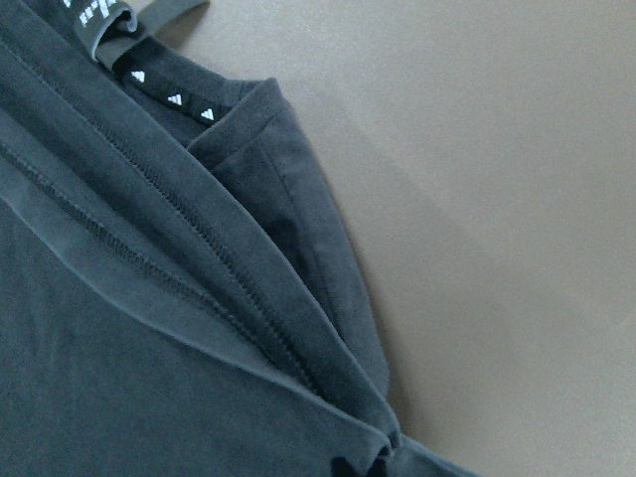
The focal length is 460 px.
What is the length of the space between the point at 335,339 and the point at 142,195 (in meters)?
0.108

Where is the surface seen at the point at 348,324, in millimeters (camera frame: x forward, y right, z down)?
(196, 12, 37)

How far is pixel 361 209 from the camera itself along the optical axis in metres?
0.204

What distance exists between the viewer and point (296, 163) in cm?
20.6

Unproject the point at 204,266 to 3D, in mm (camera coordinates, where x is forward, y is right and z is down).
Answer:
(200, -50, 13)

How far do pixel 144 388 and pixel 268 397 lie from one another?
0.065m

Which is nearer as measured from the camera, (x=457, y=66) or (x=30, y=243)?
(x=457, y=66)

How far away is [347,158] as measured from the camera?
0.205m

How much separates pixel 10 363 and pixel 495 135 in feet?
0.841

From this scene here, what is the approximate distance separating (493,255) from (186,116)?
6.00 inches

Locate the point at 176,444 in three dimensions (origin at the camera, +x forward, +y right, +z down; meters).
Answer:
(0.210, -0.065, 0.095)

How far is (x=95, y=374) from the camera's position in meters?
0.222

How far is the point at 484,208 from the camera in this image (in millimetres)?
196

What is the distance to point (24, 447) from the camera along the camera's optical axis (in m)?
0.228

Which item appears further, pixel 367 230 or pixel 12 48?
pixel 12 48

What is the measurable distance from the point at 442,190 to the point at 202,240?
0.107 meters

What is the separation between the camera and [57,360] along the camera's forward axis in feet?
0.742

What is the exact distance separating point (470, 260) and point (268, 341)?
0.303 ft

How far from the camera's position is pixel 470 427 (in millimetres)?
195

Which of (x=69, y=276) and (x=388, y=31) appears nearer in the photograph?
(x=388, y=31)

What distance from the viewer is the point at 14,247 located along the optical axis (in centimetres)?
23.0
